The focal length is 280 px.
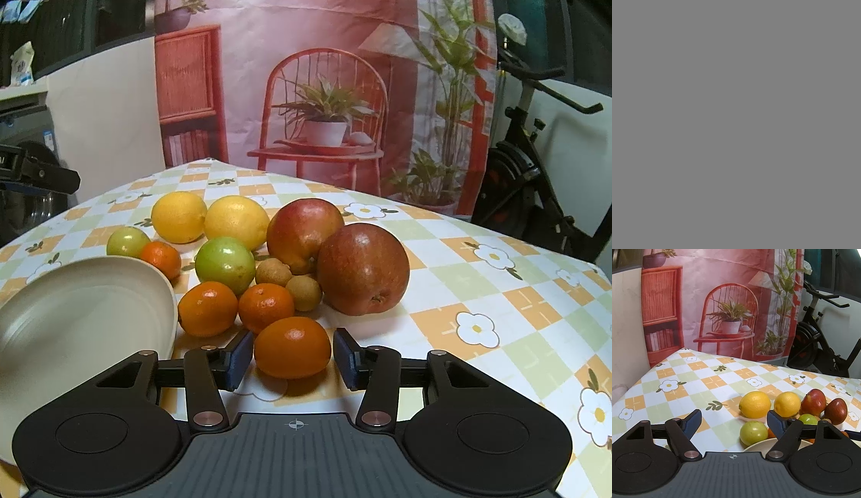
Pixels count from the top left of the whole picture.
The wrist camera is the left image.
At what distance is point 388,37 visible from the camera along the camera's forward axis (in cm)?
66.1

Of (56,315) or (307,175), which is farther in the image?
(307,175)

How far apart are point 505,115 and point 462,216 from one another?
0.52 m

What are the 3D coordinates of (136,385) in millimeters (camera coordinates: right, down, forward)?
(-43, 32, 65)

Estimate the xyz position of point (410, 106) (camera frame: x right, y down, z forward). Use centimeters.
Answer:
(40.6, -55.4, 81.1)

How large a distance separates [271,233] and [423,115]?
3.018 feet

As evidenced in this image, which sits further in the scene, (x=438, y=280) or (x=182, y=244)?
(x=182, y=244)

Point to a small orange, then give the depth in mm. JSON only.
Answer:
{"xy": [161, 259], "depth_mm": 219}

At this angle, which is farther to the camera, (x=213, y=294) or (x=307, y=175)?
(x=307, y=175)

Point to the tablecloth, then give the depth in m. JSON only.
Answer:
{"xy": [478, 276], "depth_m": 0.240}

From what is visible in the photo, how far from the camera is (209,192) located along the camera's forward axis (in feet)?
1.41

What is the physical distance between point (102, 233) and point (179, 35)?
69.2 centimetres

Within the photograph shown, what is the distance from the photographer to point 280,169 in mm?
894

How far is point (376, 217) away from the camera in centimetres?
35.0

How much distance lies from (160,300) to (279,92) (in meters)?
0.79

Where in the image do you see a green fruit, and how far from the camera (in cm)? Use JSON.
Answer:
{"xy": [225, 265], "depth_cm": 19.5}

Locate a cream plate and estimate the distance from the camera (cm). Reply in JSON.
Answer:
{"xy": [84, 303], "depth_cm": 19.7}

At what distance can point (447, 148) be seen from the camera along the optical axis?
90.3 centimetres

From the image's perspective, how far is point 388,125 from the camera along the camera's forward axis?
2.776ft

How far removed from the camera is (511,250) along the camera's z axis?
285 millimetres

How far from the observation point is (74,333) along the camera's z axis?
171 millimetres
